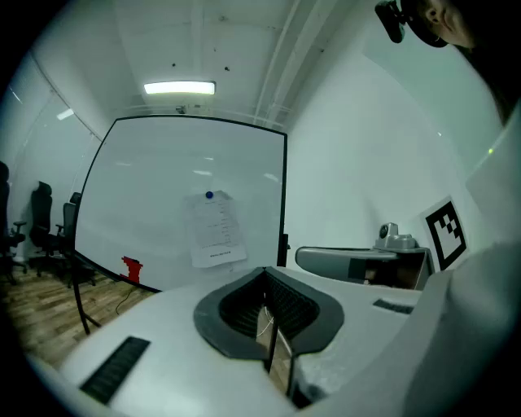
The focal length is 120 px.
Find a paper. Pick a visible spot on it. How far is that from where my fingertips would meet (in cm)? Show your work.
Where the fingertips would meet: at (269, 264), depth ~ 11.0 cm
Paper: at (217, 230), depth ~ 47.1 cm
Ahead = object depth - fingertip depth = 47.1 - 11.0 = 36.1 cm
Right of the fingertips ~ -18.2 cm
Down from the fingertips ~ 3.5 cm
Straight-line distance = sqrt(ahead**2 + right**2 + down**2) = sqrt(36.1**2 + (-18.2)**2 + 3.5**2) = 40.6 cm
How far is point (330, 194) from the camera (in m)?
0.91
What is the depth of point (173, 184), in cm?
46.4
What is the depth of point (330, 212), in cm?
88.8
